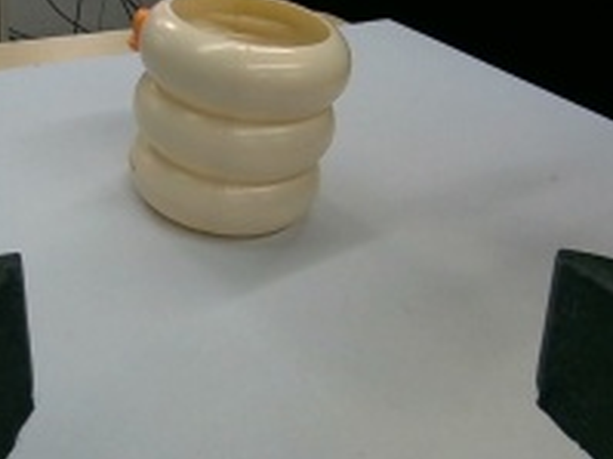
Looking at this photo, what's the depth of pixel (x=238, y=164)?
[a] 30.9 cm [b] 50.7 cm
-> [a]
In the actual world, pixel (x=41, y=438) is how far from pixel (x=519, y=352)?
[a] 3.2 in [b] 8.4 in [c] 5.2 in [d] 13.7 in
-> [b]
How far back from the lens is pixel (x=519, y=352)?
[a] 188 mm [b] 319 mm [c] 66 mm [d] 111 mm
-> [b]
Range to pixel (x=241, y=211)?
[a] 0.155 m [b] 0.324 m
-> [b]
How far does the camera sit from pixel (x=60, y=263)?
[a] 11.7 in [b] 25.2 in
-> [a]
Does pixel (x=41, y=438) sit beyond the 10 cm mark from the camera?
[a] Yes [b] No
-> [a]
